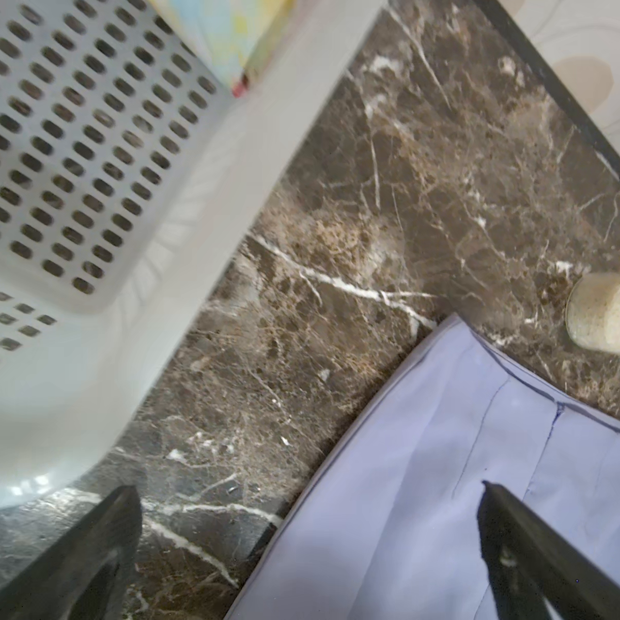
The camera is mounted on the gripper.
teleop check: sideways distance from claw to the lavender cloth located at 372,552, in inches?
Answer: right 2.0 inches
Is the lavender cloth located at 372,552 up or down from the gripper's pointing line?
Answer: down
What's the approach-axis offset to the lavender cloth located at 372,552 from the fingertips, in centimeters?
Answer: about 9.7 centimeters
